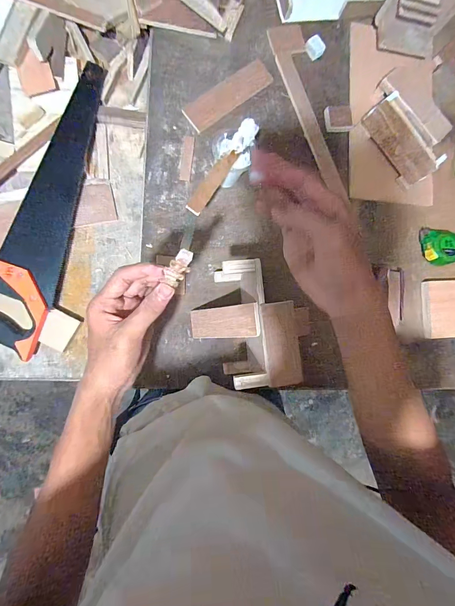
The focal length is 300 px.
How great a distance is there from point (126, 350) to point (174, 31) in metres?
0.593

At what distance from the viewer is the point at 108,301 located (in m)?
0.291

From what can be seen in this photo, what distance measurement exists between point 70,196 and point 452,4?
2.609ft

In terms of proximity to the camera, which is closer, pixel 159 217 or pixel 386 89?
pixel 159 217

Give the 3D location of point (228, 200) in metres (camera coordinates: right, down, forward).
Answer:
(0.002, -0.188, 0.551)

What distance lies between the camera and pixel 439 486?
1.036 feet

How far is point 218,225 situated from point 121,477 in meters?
0.417

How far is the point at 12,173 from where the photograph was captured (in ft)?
1.756

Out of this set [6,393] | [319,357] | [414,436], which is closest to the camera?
[414,436]

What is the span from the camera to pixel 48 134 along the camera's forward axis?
535 millimetres

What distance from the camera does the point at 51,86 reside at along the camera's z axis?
533mm

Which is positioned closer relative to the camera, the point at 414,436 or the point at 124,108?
the point at 414,436

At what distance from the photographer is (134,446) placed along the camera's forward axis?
0.383 m

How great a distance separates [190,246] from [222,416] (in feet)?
0.978

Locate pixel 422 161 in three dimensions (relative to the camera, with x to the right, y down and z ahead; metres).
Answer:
(0.354, -0.258, 0.546)

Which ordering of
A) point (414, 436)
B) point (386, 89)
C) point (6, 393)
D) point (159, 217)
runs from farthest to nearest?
point (6, 393) > point (386, 89) > point (159, 217) > point (414, 436)

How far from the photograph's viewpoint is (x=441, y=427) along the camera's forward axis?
1.589 m

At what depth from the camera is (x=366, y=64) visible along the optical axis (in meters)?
0.629

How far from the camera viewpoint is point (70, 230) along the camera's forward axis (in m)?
0.542

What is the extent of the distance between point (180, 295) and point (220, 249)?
0.113 meters

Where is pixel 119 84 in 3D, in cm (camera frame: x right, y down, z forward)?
(-20.5, -41.5, 56.9)

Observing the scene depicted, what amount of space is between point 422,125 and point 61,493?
819 millimetres

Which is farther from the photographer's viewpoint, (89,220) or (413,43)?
(413,43)
